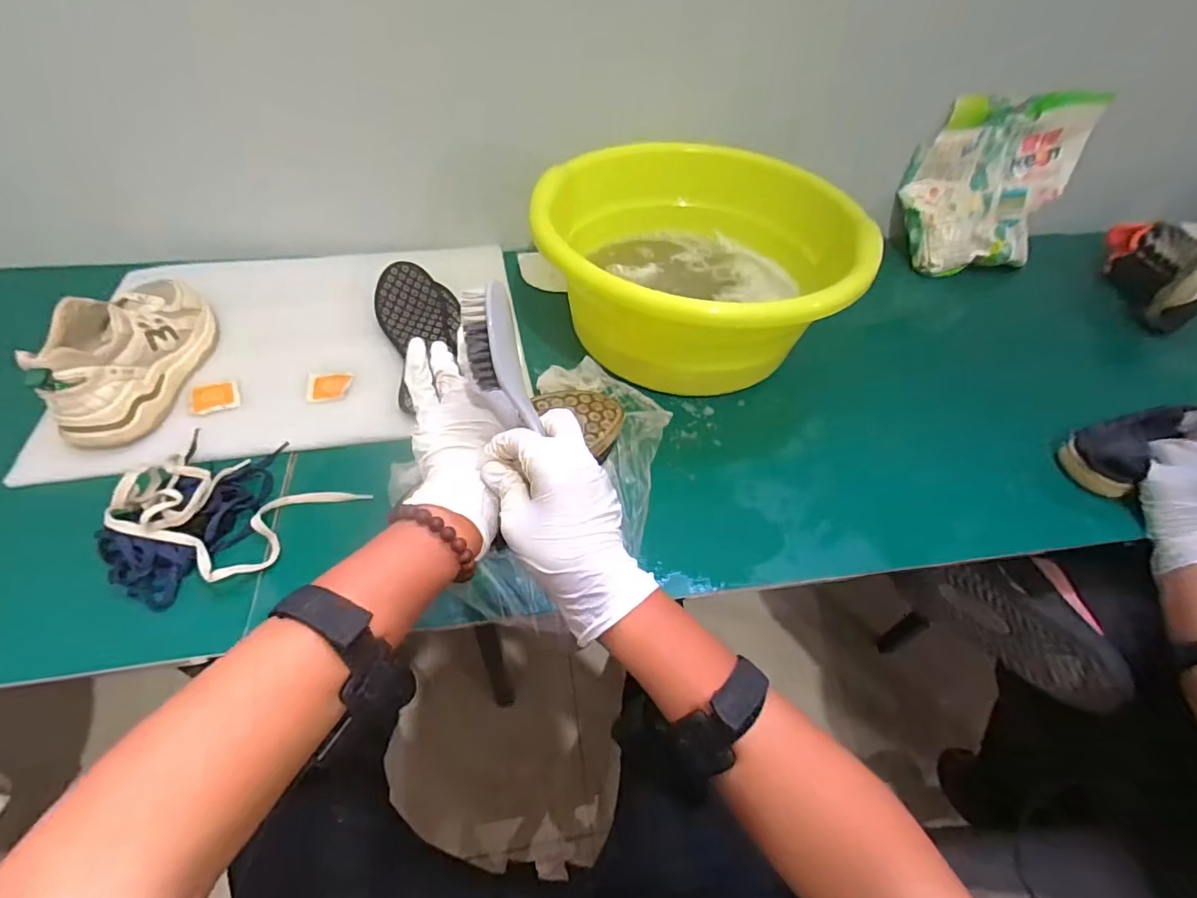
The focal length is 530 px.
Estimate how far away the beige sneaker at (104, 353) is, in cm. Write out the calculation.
Opposite edges: (187, 285), (59, 434)
True size parallel to the image plane ≈ 21.1 cm
Size in the image = √((187 - 59)² + (434 - 285)²) = 196 px
Distance from the camera = focal length · true size / size in the image = 530 · 21.1 / 196 = 57.1 cm
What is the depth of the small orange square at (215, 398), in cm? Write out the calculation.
Opposite edges: (189, 403), (239, 392)
True size parallel to the image plane ≈ 5.7 cm
Size in the image = √((239 - 189)² + (403 - 392)²) = 51 px
Distance from the camera = focal length · true size / size in the image = 530 · 5.7 / 51 = 59.2 cm
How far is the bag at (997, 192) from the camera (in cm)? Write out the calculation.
Opposite edges: (912, 268), (1111, 95)
True size parallel to the image plane ≈ 40.1 cm
Size in the image = √((1111 - 912)² + (268 - 95)²) = 264 px
Distance from the camera = focal length · true size / size in the image = 530 · 40.1 / 264 = 80.5 cm
